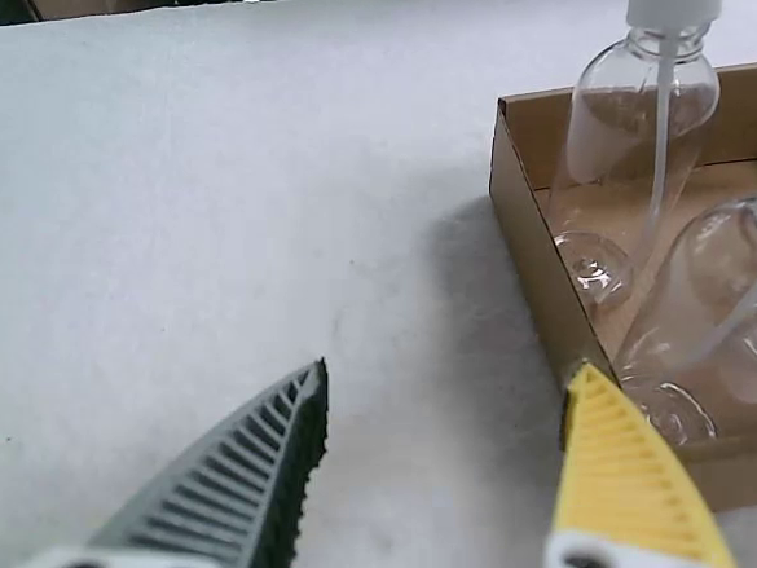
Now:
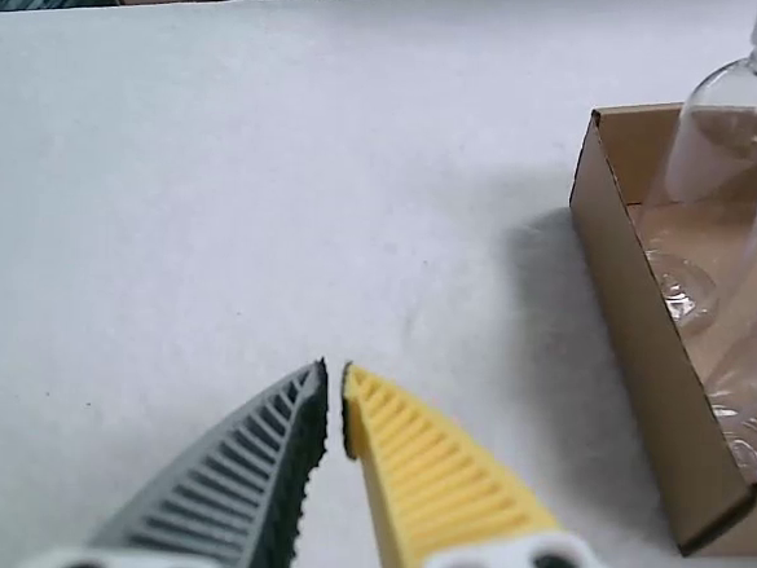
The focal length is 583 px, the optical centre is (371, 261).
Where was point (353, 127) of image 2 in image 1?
[275, 132]
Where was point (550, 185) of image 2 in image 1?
[470, 174]
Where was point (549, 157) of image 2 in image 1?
[468, 148]
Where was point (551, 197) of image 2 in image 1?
[472, 186]
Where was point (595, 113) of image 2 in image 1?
[501, 101]
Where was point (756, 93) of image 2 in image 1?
[635, 73]
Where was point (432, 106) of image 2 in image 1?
[353, 106]
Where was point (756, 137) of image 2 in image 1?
[642, 115]
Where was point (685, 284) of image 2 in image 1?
[601, 260]
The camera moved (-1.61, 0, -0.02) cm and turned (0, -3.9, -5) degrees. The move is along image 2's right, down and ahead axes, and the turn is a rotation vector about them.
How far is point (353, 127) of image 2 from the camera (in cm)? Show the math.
Match in image 1: (275, 132)
Lens distortion: small
Corrected for the turn = (275, 132) rotated by (0, 3.9, 5) degrees = (327, 127)
Shift in x = 327 - 353 = -26 px
Pixels from centre = 327 - 371 = -44 px
Depth = (focal length * move right - pixels from centre * move ahead) / shift = (583 * (-1.61) - (-44) * (-0.02)) / (-26) = (-938.63 - 0.88) / (-26) = -939.51 / (-26) = 36.1 cm
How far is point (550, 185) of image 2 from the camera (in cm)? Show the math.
Match in image 1: (470, 174)
Lens distortion: small
Corrected for the turn = (470, 174) rotated by (0, 3.9, 5) degrees = (519, 184)
Shift in x = 519 - 550 = -31 px
Pixels from centre = 519 - 371 = 148 px
Depth = (focal length * move right - pixels from centre * move ahead) / shift = (583 * (-1.61) - 148 * (-0.02)) / (-31) = (-938.63 - (-2.96)) / (-31) = -935.67 / (-31) = 30.2 cm
